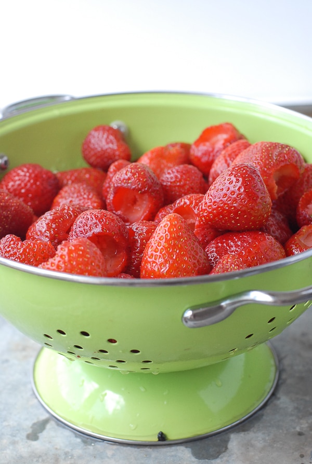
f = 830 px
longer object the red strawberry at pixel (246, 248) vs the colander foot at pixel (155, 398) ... colander foot
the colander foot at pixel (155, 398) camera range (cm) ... 46
